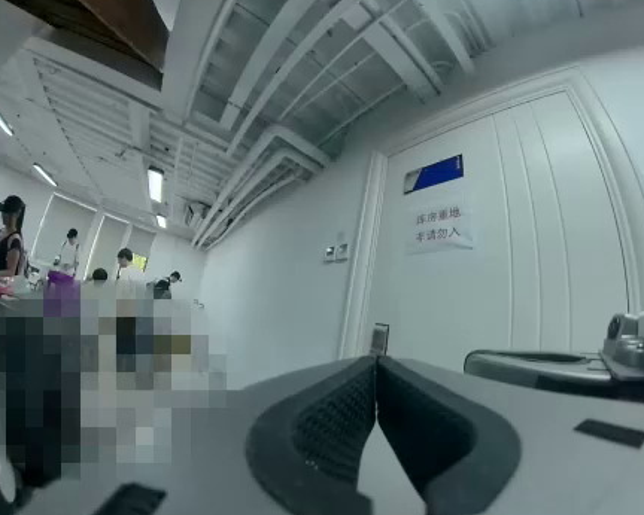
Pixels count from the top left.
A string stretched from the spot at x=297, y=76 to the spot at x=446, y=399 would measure 1.8 meters.
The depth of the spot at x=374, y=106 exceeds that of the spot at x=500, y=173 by 0.8 meters.
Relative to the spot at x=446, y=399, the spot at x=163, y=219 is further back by 4.1 meters.
